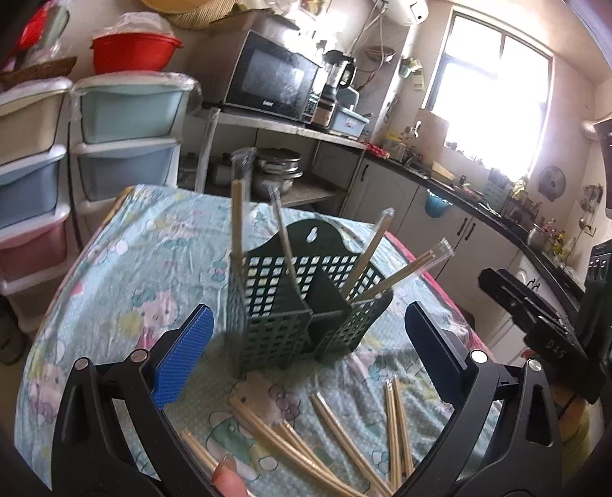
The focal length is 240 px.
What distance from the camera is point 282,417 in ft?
0.66

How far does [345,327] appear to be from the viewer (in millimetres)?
262

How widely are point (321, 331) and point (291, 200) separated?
92.9cm

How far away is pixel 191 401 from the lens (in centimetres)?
18.1

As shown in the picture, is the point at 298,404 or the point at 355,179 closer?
the point at 298,404

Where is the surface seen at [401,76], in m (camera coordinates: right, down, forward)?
(0.800, -1.397, 1.478)

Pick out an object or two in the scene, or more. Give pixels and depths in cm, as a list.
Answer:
- dark green lattice utensil holder [301,306]: 21.8 cm

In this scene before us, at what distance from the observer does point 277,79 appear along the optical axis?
2.201ft

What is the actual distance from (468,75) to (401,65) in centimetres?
70.9

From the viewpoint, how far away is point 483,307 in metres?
1.27

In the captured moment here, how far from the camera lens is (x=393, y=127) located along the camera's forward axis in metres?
1.78

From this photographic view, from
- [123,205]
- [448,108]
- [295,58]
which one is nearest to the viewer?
[123,205]

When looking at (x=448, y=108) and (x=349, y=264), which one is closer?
(x=349, y=264)

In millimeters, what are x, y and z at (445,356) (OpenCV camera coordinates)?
(49, 39, 65)

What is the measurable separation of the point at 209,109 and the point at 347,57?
77.0 centimetres

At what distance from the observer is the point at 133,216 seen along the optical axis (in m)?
0.39

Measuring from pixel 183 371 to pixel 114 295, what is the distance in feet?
0.89

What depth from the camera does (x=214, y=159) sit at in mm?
970
